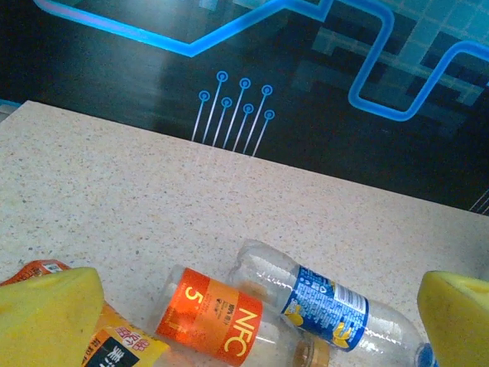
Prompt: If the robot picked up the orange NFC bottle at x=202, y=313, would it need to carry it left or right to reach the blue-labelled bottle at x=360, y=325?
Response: right

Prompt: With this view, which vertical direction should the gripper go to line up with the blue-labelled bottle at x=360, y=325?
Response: down

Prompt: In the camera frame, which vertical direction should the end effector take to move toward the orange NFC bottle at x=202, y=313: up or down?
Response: down

